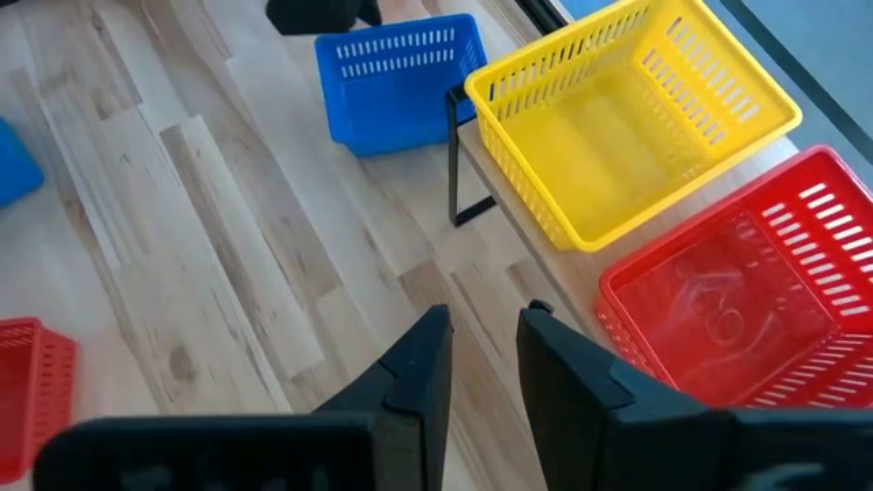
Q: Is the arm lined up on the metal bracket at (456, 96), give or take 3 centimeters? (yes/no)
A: no
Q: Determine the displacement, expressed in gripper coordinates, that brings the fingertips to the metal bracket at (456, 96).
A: left 0.4 centimeters, then up 4.8 centimeters, then forward 18.2 centimeters
